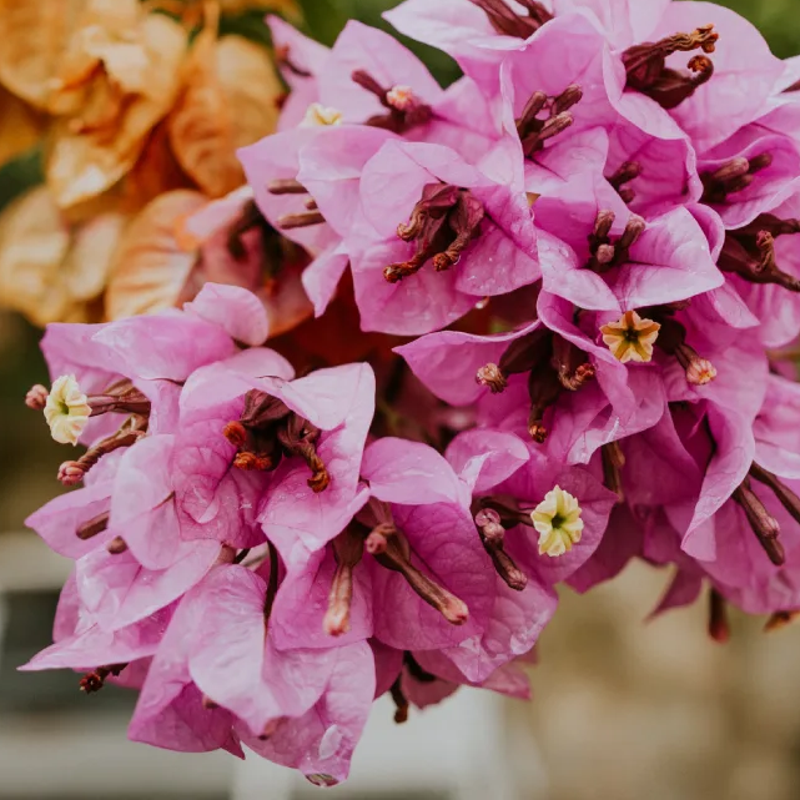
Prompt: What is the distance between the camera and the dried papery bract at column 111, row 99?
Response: 313 mm.

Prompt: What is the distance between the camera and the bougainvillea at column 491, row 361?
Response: 258 mm.

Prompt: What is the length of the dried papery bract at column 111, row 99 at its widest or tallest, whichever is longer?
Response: 43 mm.

